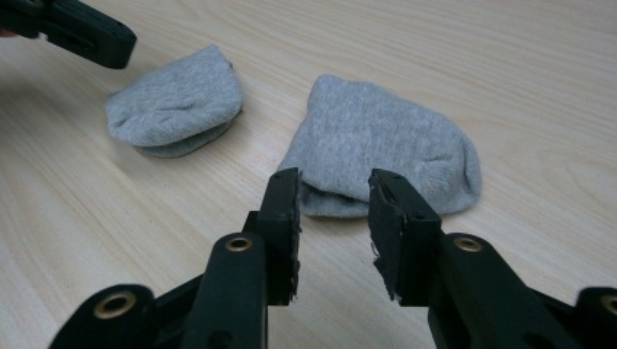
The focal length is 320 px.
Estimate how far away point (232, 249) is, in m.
0.068
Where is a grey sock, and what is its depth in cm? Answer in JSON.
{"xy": [367, 130], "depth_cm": 15.8}
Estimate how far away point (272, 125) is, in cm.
19.5
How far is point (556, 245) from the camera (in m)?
0.142
